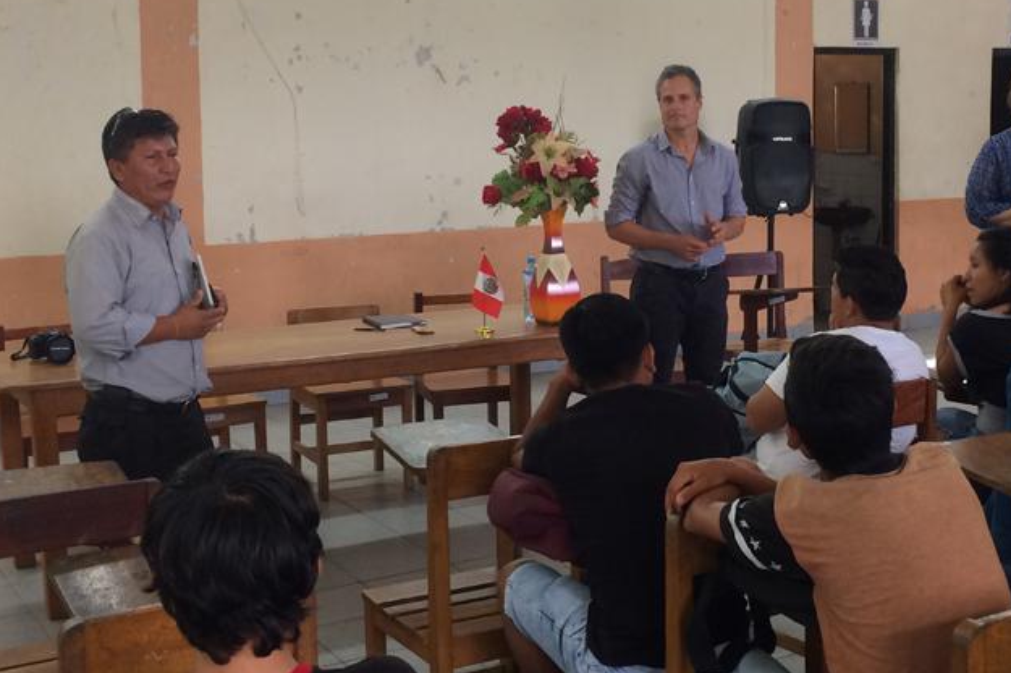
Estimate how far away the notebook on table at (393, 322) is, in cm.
496.5
